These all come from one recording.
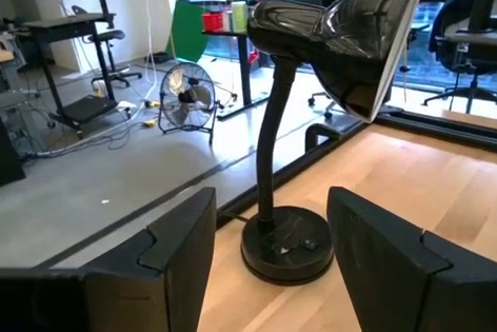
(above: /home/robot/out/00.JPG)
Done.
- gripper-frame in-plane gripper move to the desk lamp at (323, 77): Right 7 cm and up 0 cm
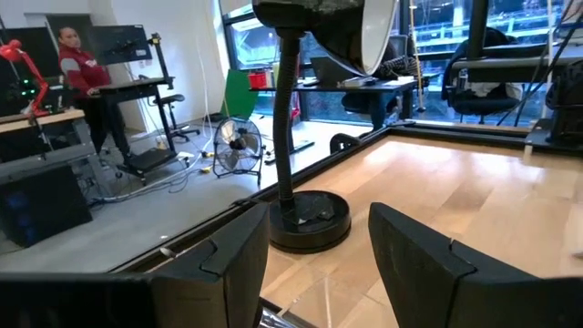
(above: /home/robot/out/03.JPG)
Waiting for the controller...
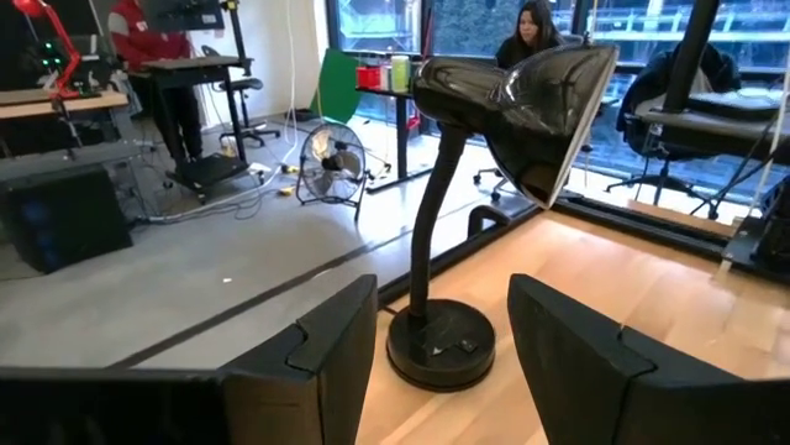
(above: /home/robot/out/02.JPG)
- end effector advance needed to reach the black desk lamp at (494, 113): 24 cm
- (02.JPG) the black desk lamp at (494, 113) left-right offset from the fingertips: Right 7 cm
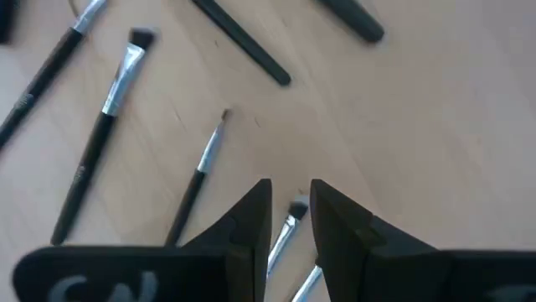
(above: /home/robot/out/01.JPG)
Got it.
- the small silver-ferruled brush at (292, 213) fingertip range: 4 cm
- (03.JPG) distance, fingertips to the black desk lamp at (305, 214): 30 cm
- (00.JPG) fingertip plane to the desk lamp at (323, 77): 24 cm
